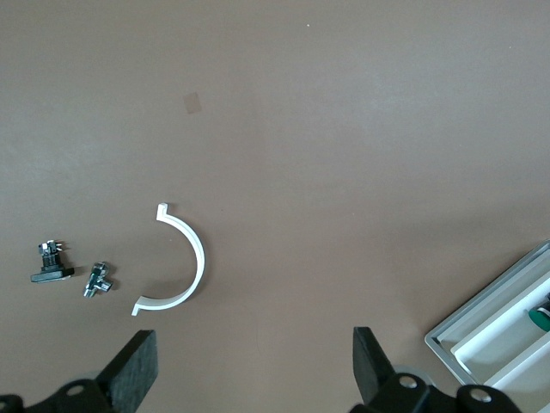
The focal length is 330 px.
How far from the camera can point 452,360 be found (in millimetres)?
507

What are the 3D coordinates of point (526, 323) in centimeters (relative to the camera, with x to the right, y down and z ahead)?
(37.2, 17.0, 49.3)

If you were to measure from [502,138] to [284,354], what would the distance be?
523mm

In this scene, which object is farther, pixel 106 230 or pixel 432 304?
pixel 432 304

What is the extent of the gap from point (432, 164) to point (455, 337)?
0.291 m

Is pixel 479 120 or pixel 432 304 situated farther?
pixel 432 304

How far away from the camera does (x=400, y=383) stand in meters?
0.103

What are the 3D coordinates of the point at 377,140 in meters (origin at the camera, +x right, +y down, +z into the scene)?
(0.163, -0.113, 0.541)

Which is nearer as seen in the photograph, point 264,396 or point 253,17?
point 253,17

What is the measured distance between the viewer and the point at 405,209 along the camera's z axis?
56.0cm

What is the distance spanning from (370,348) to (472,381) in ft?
1.491

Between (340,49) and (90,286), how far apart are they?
0.557 m

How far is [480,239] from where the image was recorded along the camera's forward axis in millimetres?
571

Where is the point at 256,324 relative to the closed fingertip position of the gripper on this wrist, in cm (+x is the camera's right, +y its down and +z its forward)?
(-2.7, 13.9, 42.0)

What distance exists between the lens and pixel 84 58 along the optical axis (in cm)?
50.8

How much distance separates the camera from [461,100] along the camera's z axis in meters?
0.535

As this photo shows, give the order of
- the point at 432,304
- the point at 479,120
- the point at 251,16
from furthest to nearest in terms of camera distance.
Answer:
the point at 432,304, the point at 479,120, the point at 251,16

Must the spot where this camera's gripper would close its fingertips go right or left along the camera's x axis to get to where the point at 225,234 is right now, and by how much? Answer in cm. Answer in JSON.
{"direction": "left", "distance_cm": 7.7}

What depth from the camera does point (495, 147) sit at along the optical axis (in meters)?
0.547

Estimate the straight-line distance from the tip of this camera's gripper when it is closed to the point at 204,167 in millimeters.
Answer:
411

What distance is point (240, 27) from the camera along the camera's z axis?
0.508m

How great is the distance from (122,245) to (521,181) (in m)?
0.679

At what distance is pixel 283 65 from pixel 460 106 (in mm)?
294

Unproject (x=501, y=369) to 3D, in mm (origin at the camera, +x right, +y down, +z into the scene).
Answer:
(296, 210, 436)

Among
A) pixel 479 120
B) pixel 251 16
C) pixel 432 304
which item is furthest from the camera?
pixel 432 304

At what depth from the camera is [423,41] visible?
51.9 cm

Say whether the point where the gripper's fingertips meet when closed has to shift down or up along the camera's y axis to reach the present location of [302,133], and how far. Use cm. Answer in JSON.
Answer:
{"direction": "up", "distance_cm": 18.5}
